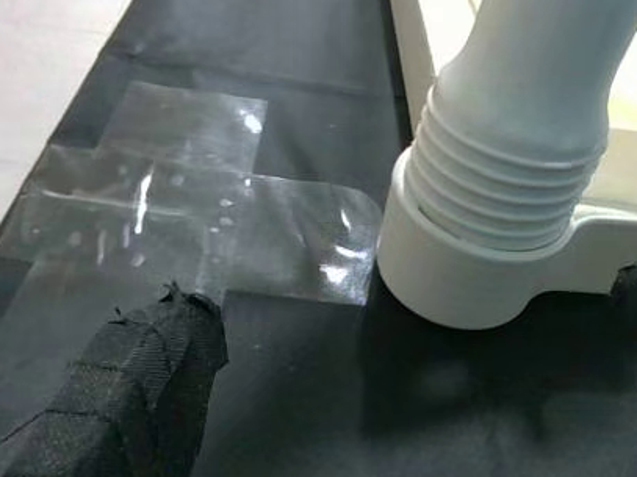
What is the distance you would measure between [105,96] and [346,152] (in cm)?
10.2

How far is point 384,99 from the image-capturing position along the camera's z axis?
29.9 cm

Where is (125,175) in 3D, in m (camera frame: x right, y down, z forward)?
(-0.068, -0.022, 0.234)

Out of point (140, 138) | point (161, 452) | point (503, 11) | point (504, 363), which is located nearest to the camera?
point (161, 452)

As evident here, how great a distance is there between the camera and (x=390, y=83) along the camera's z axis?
0.309m

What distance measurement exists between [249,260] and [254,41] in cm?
15.1

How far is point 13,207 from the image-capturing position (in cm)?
21.7

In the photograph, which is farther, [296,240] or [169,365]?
[296,240]

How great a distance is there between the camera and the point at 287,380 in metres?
0.181

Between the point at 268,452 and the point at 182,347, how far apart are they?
3.61 inches

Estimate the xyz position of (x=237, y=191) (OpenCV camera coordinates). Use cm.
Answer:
(-2.9, -1.7, 23.6)

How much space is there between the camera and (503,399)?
183mm

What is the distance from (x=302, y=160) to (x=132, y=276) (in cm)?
8.6

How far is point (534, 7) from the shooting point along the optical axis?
0.443 ft

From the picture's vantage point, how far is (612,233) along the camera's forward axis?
181 millimetres

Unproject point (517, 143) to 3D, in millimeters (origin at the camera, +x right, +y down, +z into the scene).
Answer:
(48, -23, 150)

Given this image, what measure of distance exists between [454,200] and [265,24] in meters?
0.206

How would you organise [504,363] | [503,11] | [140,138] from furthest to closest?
[140,138]
[504,363]
[503,11]

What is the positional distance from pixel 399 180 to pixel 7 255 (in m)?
0.121

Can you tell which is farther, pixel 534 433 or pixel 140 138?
pixel 140 138

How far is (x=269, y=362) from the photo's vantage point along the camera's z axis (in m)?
0.185

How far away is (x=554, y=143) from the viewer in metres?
0.149

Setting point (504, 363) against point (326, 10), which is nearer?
point (504, 363)
